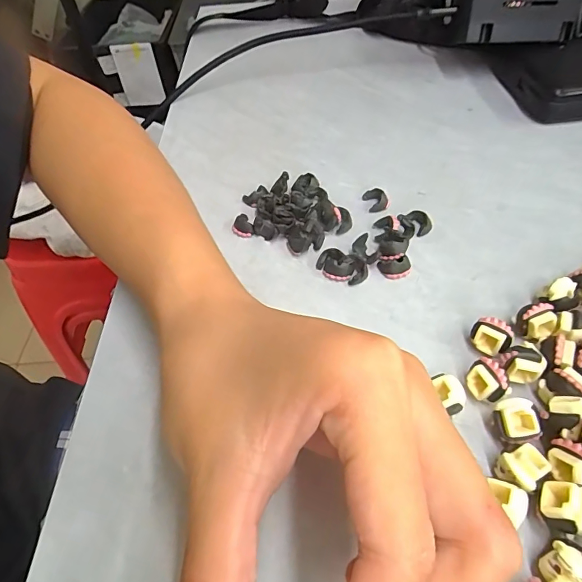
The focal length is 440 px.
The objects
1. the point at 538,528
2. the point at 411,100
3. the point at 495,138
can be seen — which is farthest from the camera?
the point at 411,100

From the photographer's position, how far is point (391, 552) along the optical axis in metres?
0.09

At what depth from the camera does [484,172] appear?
0.886 ft

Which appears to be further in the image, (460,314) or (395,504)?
(460,314)

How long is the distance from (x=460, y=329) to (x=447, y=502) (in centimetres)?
11.2

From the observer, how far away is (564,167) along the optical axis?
0.27m

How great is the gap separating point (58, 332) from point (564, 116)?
0.77 m

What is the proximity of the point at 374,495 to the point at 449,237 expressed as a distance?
17.5 centimetres

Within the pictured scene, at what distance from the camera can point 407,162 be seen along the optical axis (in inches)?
11.17

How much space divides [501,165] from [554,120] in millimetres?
65

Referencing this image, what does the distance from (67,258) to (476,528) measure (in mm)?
675

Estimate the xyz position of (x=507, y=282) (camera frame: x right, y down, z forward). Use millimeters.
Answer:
(108, -4, 218)

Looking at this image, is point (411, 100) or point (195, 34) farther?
point (195, 34)

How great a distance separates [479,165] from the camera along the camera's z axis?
0.28 metres

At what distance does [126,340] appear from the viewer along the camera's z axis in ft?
0.68

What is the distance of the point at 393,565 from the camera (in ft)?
0.30

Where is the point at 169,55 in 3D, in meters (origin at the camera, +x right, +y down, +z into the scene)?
(-0.421, -0.817, 1.512)

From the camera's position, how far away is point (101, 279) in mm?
674

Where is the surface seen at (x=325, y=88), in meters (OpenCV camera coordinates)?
(0.028, -0.166, 0.357)

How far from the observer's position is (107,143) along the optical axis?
229 mm

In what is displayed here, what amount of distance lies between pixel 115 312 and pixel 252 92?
0.746 feet

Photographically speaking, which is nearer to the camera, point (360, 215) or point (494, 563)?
point (494, 563)

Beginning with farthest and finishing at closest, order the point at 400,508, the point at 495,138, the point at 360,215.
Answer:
the point at 495,138 → the point at 360,215 → the point at 400,508
